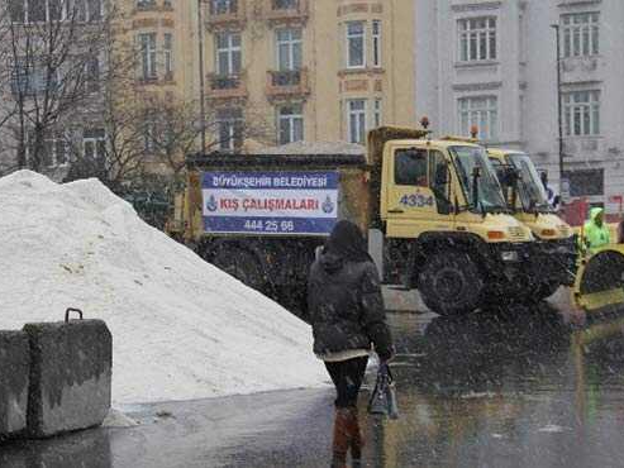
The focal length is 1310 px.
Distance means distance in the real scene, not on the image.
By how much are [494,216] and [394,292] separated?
849cm

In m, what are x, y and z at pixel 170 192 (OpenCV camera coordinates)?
(-3.34, -0.97, 30.89)

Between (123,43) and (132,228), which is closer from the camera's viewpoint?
(132,228)

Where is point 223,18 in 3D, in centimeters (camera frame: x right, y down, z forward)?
(-382, -931, 5653)

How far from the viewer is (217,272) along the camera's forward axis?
15.7 meters

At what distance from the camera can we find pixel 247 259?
76.8 feet

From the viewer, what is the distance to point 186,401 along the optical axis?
1162 cm

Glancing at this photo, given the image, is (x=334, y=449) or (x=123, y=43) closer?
(x=334, y=449)

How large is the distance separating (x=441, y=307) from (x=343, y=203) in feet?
8.28

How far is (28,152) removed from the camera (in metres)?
34.3

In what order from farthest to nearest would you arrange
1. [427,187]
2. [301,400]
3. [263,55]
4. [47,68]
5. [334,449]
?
[263,55], [47,68], [427,187], [301,400], [334,449]

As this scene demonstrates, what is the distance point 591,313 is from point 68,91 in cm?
1683

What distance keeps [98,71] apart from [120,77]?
3.46 feet

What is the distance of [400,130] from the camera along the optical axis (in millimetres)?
22941

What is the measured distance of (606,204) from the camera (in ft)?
170

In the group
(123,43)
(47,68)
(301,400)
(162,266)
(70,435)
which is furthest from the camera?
(123,43)

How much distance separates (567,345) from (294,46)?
4082 cm

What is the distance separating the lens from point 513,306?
23835 millimetres

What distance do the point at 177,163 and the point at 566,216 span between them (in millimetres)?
15328

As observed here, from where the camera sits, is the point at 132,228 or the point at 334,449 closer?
the point at 334,449

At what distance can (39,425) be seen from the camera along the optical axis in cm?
964

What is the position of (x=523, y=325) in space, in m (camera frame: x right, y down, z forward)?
(3.21, 1.40, 19.83)

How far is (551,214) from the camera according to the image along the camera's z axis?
77.1 ft
